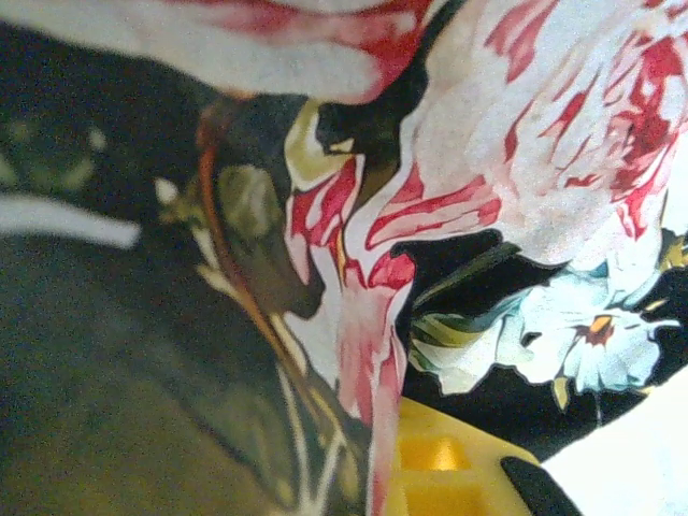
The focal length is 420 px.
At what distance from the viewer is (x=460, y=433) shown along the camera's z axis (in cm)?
7.1

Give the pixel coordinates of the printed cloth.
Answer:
(516,161)

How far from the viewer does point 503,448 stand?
0.217 ft

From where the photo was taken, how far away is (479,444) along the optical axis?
0.068 metres

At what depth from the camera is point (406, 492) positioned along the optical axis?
5.6 cm

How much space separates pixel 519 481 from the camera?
0.057 metres

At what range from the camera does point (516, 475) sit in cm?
5.8
